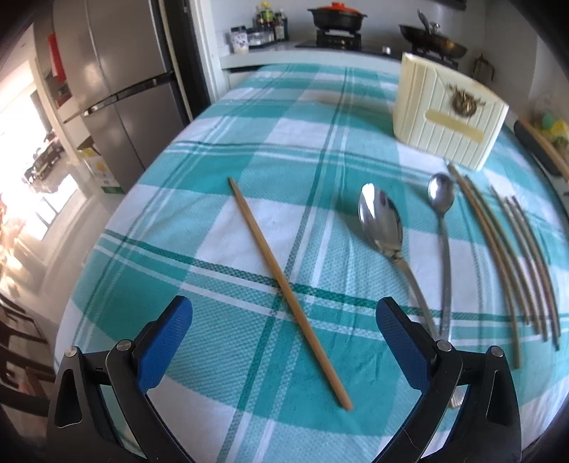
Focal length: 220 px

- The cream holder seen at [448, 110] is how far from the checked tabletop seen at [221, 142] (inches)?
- 12.4 inches.
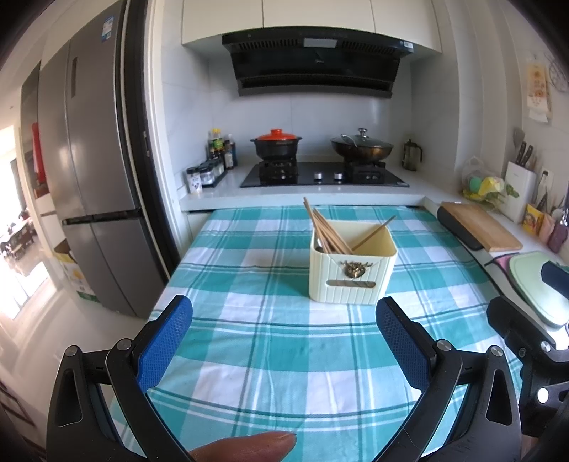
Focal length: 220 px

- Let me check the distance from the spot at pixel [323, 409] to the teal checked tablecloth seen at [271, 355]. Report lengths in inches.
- 5.2 inches.
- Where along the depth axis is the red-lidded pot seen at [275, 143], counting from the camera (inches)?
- 36.9 inches.
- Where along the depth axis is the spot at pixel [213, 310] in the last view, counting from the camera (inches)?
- 16.7 inches.
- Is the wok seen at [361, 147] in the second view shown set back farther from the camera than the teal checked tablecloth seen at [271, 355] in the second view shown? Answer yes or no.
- Yes.
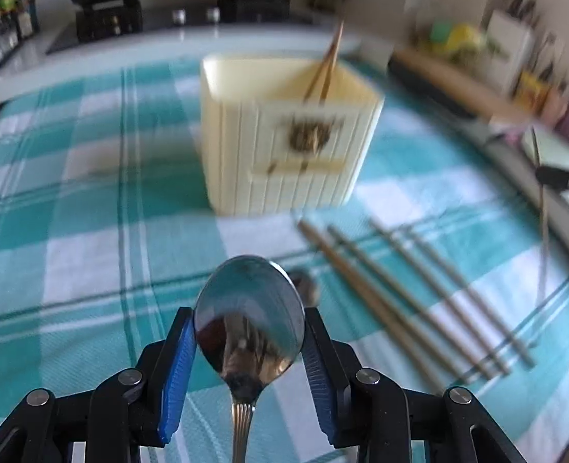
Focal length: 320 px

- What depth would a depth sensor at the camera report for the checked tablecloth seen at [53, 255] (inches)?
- 9.7 inches.
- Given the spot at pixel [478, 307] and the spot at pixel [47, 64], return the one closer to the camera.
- The spot at pixel [478, 307].
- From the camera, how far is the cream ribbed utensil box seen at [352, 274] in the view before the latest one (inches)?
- 14.8 inches.
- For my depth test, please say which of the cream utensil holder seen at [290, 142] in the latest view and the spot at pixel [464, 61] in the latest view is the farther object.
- The spot at pixel [464, 61] in the latest view.
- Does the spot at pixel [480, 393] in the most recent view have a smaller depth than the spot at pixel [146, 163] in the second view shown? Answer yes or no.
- Yes.
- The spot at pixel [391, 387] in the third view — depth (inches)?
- 2.8 inches.
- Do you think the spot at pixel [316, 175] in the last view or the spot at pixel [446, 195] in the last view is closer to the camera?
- The spot at pixel [316, 175] in the last view.
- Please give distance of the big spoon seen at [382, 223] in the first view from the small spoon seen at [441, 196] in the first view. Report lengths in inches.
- 3.7 inches.
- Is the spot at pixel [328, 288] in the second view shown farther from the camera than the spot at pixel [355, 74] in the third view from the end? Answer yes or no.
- No.
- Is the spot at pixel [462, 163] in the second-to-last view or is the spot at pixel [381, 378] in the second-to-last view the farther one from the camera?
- The spot at pixel [462, 163] in the second-to-last view.
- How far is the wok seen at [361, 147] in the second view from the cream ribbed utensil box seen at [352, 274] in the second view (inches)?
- 27.7 inches.
